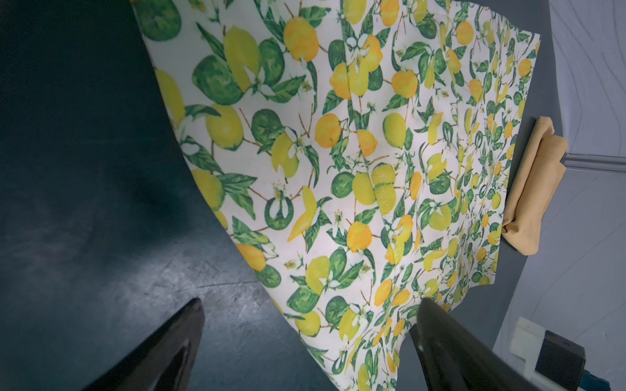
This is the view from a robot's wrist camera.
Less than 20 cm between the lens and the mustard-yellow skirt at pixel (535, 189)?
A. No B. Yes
A.
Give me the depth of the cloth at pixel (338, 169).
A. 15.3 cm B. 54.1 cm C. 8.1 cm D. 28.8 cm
A.
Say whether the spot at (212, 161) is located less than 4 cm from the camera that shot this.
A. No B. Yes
A.
